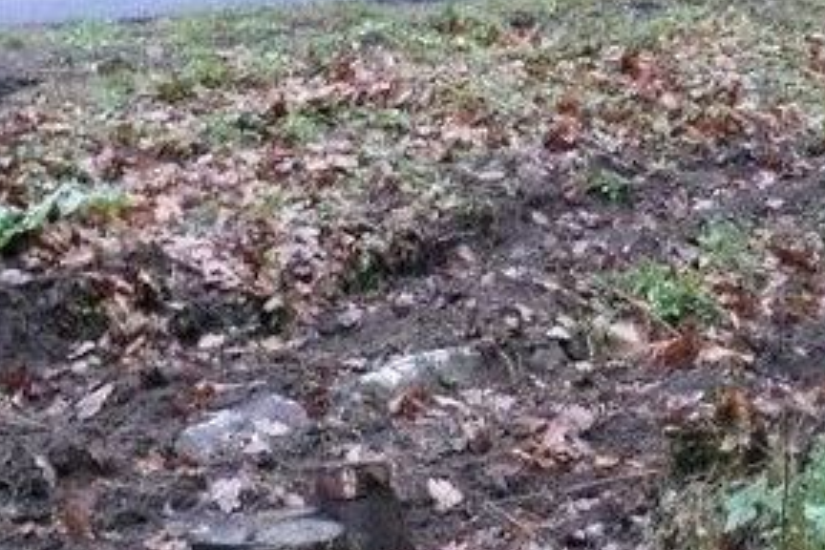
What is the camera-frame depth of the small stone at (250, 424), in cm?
613.7
